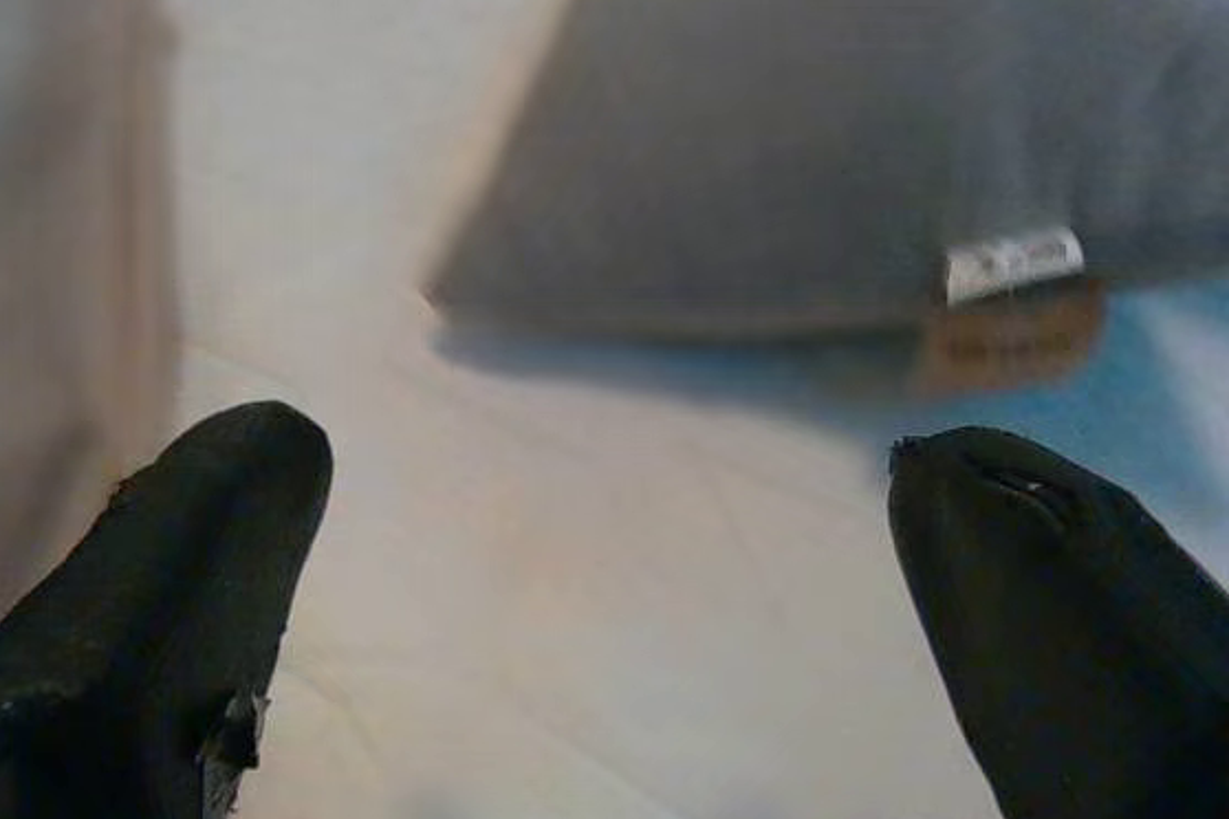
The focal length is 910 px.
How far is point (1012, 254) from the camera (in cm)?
22.5
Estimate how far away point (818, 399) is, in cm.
30.4
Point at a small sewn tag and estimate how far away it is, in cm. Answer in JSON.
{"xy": [1009, 263], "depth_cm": 22.7}
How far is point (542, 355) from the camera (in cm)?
33.5
